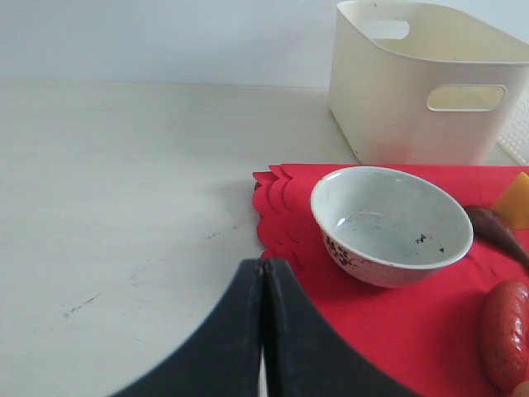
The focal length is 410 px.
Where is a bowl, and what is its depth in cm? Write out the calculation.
Position in the image: (392, 227)
Opposite edges: (326, 246), (451, 197)
Apparent size = √((451 − 326)² + (246 − 197)²) = 134 px
True size ≈ 11.2 cm
Depth = focal length × true size / apparent size = 410 × 11.2 / 134 = 34.3 cm
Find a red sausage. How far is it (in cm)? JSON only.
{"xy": [504, 322], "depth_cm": 27.5}
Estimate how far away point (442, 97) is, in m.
0.540
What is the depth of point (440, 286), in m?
0.330
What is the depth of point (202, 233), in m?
0.381
